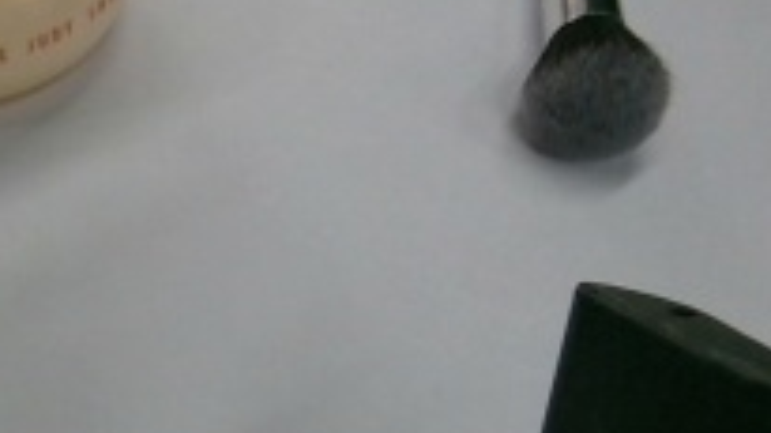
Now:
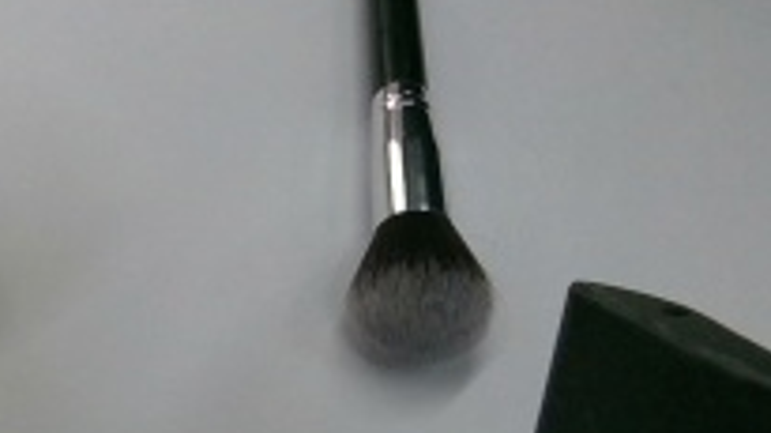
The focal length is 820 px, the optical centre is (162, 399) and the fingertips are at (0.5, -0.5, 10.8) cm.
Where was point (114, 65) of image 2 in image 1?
out of view
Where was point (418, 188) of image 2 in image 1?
out of view
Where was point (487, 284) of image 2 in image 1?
[667, 73]
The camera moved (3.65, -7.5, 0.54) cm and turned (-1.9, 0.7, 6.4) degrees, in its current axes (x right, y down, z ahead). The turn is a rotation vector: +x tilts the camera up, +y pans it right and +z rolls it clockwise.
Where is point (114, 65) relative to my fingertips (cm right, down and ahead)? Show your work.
Match in image 1: out of view, so can't triangulate
Estimated depth ≈ 26.5 cm
Right of the camera = (x − centre x) × depth / focal length = (114 − 162) × 26.5 / 820 = -1.6 cm
Down from the camera = (y − centre y) × depth / focal length = (65 − 399) × 26.5 / 820 = -10.8 cm
From the fingertips = (right, down, depth) − fingertips = (-1.6, -10.8, 26.5) − (0.5, -0.5, 10.8) = (-2.1, -10.3, 15.7) cm
If I closed now, would that point be between the fingertips? no
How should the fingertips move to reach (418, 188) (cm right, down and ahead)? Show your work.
Match in image 1: out of view, so can't triangulate
Estimated depth ≈ 21.6 cm
Right of the camera = (x − centre x) × depth / focal length = (418 − 162) × 21.6 / 820 = 6.7 cm
Down from the camera = (y − centre y) × depth / focal length = (188 − 399) × 21.6 / 820 = -5.6 cm
From the fingertips = (right, down, depth) − fingertips = (6.7, -5.6, 21.6) − (0.5, -0.5, 10.8) = (6.2, -5.1, 10.8) cm
If I closed now, would that point be between the fingertips? no
